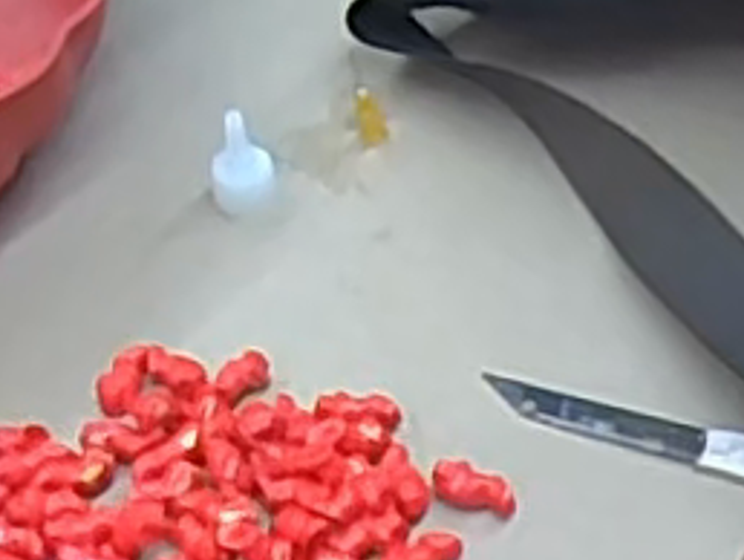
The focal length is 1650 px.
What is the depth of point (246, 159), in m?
0.408
